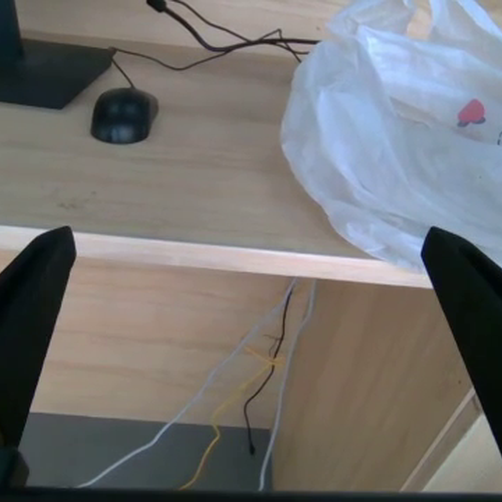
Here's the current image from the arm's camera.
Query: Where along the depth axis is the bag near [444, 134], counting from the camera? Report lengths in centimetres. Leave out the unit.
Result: 25.1
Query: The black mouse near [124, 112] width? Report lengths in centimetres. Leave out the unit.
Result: 5.6
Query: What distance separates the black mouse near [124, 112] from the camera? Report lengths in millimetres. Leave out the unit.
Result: 398
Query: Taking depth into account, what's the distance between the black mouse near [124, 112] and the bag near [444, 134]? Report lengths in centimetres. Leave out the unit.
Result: 26.1
